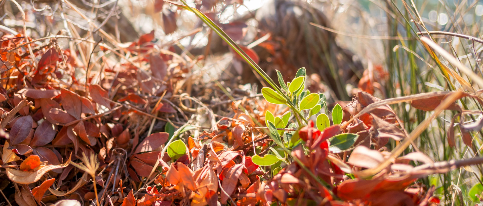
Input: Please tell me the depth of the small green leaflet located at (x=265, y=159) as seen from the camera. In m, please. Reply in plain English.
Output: The camera is separated from the small green leaflet located at (x=265, y=159) by 0.188m.
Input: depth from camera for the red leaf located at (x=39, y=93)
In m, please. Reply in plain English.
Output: The red leaf located at (x=39, y=93) has a depth from the camera of 0.244m.
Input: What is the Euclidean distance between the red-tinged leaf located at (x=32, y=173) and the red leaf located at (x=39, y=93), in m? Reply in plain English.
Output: The real-world distance between the red-tinged leaf located at (x=32, y=173) and the red leaf located at (x=39, y=93) is approximately 0.071m.
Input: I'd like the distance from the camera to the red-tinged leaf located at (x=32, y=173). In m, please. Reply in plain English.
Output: Seen from the camera, the red-tinged leaf located at (x=32, y=173) lies at a depth of 0.208m.
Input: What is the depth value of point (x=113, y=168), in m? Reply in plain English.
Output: Looking through the camera, point (x=113, y=168) is about 0.255m away.
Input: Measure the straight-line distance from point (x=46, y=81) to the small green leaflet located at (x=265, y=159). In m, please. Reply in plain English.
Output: As the crow flies, point (x=46, y=81) to the small green leaflet located at (x=265, y=159) is 0.224m.
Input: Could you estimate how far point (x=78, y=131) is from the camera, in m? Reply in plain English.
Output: Point (x=78, y=131) has a depth from the camera of 0.245m.
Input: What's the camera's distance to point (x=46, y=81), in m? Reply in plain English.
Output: The range from the camera to point (x=46, y=81) is 0.275m.
